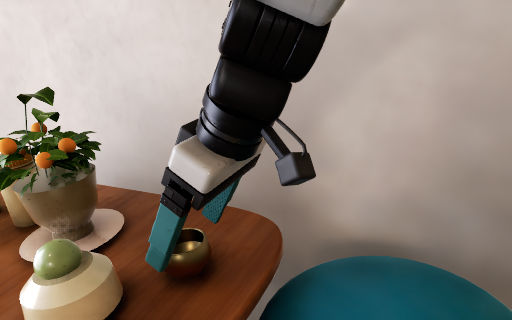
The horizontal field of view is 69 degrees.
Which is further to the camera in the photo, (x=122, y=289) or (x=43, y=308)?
(x=122, y=289)

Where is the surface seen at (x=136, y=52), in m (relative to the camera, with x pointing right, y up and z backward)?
(-0.225, 0.202, -0.701)

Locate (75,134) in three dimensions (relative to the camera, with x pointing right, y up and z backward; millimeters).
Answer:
(-255, 36, -525)

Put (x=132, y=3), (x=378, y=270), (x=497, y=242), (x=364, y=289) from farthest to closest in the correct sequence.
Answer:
(x=132, y=3)
(x=497, y=242)
(x=378, y=270)
(x=364, y=289)

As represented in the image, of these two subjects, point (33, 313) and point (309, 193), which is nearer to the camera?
point (33, 313)

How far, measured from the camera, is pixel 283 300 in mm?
440

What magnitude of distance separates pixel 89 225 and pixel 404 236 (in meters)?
0.48

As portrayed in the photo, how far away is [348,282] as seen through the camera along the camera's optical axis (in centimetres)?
45.6

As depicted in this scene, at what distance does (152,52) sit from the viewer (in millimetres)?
682

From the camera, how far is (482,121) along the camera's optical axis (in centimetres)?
47.0

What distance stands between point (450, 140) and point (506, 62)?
112 millimetres

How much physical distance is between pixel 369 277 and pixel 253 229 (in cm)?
17.0

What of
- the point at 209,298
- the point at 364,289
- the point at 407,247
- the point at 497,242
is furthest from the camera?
the point at 407,247

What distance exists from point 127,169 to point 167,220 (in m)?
0.53

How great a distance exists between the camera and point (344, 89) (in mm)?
539

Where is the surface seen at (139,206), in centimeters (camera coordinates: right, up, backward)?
(-20.4, -8.1, -65.1)

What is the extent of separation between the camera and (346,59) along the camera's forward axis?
522 millimetres

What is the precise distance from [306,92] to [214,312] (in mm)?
339

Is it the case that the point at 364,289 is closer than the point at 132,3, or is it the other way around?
the point at 364,289

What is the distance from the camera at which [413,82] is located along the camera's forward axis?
1.613 ft

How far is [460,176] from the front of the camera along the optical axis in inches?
19.97

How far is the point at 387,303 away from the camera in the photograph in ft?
1.37

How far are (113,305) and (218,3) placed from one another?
0.45 m
